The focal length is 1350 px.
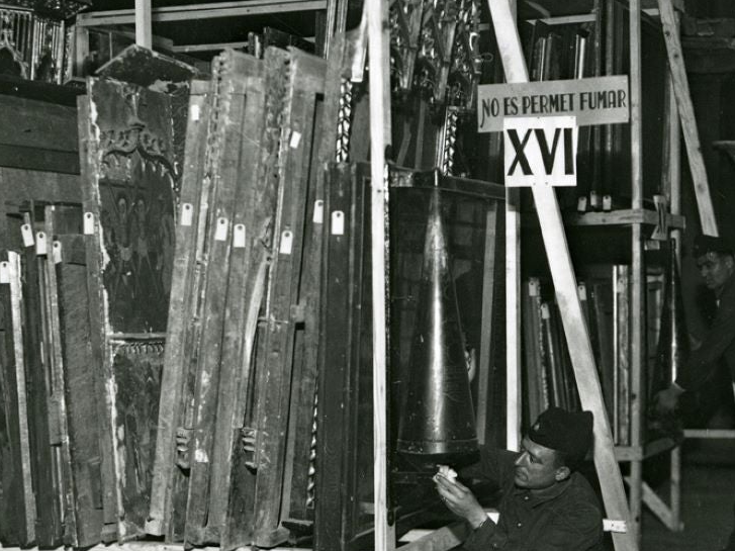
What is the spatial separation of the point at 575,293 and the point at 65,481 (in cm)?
192

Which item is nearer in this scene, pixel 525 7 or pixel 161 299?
pixel 161 299

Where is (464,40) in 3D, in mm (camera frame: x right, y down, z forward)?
(383, -924, 5345)

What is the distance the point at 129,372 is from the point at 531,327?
3156 millimetres

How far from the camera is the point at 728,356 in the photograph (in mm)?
7725

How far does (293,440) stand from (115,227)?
39.6 inches

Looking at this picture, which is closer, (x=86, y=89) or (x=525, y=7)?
(x=86, y=89)

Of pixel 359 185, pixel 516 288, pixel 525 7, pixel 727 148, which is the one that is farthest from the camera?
pixel 727 148

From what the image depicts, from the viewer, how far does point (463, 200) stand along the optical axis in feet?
16.5

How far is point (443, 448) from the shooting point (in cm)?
467

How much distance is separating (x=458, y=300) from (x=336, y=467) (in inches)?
38.0

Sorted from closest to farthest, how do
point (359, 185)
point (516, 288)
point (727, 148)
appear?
point (359, 185) < point (516, 288) < point (727, 148)

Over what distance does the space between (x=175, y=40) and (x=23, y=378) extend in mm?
4221

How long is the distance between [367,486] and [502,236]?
141 cm

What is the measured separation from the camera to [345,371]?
4409 millimetres

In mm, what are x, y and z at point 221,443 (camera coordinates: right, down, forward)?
(-497, 574, 4626)

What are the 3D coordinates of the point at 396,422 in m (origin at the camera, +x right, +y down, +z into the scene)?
(0.10, 0.50, 4.61)

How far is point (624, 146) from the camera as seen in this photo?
7962 millimetres

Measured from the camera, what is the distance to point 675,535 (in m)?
8.39

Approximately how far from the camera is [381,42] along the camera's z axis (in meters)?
4.45

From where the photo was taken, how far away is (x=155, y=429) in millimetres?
4967

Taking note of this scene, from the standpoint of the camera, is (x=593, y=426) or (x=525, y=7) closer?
(x=593, y=426)

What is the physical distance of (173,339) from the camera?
4724mm
